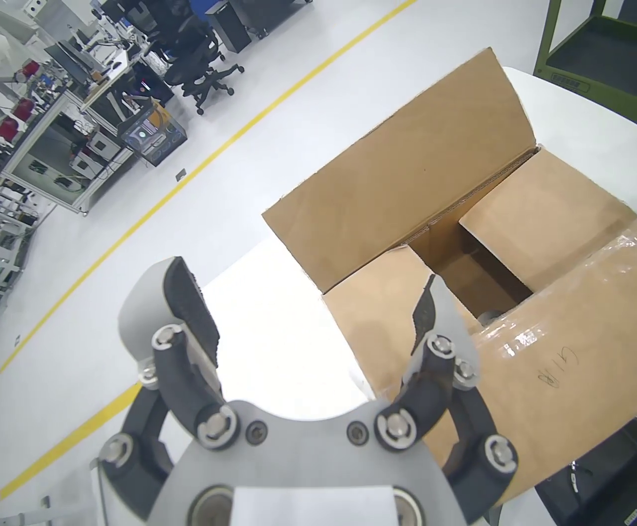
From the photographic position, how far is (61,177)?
244.1cm

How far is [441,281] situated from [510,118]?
0.889 feet

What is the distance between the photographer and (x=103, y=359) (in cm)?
161.5

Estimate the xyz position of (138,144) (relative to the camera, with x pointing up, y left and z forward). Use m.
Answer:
(1.177, 1.678, 2.242)

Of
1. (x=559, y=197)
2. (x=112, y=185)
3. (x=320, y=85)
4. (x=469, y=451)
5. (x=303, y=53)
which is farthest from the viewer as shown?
(x=112, y=185)

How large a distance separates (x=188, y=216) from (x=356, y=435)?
2059mm

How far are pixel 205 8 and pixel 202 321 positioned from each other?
14.642 feet

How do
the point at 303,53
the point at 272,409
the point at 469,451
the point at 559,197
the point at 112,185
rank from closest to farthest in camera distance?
the point at 469,451 < the point at 559,197 < the point at 272,409 < the point at 303,53 < the point at 112,185

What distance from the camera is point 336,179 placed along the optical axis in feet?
0.861

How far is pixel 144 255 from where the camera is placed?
1.885m

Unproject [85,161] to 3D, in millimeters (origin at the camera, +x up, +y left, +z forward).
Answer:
(1113, 2418, 2407)

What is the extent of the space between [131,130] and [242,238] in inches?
70.96

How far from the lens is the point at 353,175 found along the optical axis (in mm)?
262

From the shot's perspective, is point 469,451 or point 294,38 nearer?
point 469,451

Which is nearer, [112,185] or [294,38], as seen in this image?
[294,38]

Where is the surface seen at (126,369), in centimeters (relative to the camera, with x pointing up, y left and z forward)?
(-68.0, 119.2, 148.3)

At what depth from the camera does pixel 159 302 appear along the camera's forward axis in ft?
0.261

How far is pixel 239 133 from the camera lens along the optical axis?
6.599ft

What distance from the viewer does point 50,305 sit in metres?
2.290

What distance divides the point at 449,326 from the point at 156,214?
96.66 inches

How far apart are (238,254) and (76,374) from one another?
163.5cm

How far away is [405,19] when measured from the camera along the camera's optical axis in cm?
175.3
